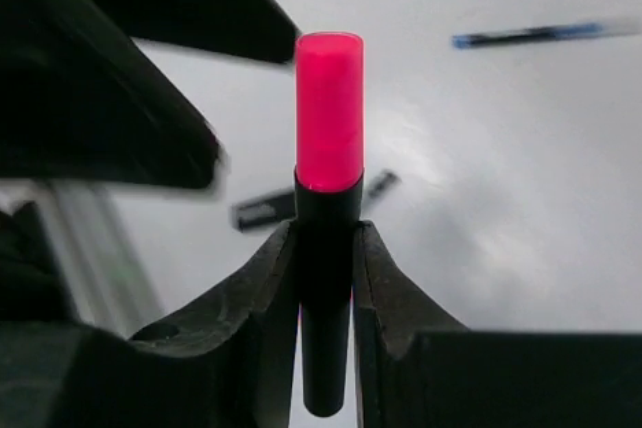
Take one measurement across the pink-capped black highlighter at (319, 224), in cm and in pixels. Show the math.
True size ≈ 1.4 cm
Edges: (298, 224), (355, 224)
Size in the image = 355 - 298 = 57 px
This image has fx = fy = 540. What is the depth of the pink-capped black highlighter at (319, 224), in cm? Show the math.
Depth = focal length · true size / size in the image = 540 · 1.4 / 57 = 13.3 cm
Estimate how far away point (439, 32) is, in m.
0.46
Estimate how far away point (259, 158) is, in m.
0.49
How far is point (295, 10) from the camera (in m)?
0.52
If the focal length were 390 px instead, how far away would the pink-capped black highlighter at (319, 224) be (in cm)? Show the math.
Depth = focal length · true size / size in the image = 390 · 1.4 / 57 = 9.6 cm
